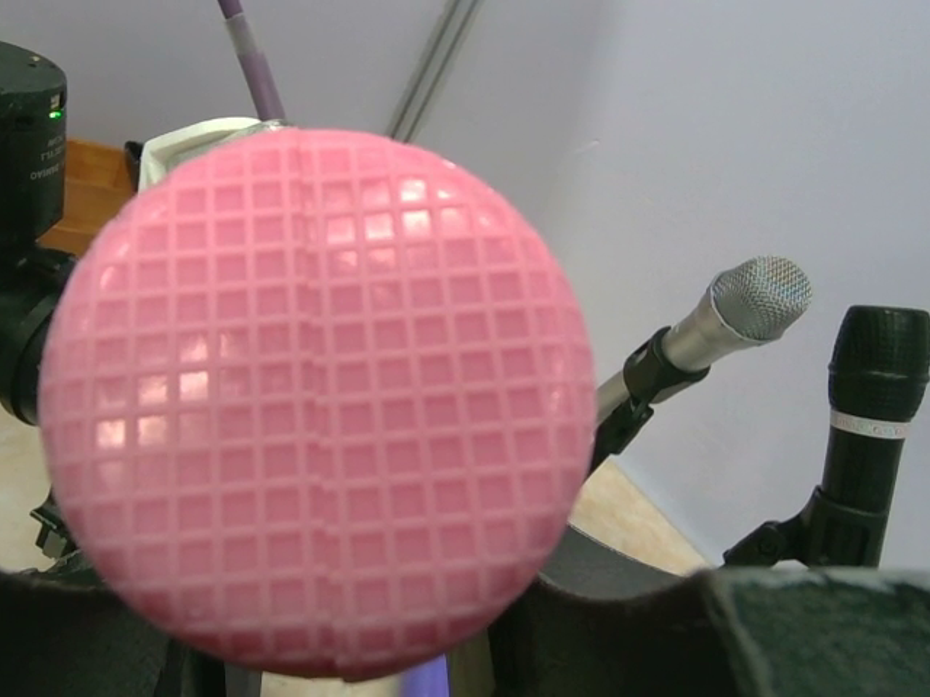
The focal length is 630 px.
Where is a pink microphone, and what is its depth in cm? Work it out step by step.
Position in the image: (321, 405)
Edges: (61, 302), (573, 501)
Size in pixels = √((573 − 61)² + (501 − 302)²) = 549 px
True size ≈ 5.0 cm
Depth = focal length × true size / size in pixels = 630 × 5.0 / 549 = 5.7 cm
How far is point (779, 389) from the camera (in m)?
0.61
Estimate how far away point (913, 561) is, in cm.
54.9
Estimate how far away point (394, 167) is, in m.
0.06
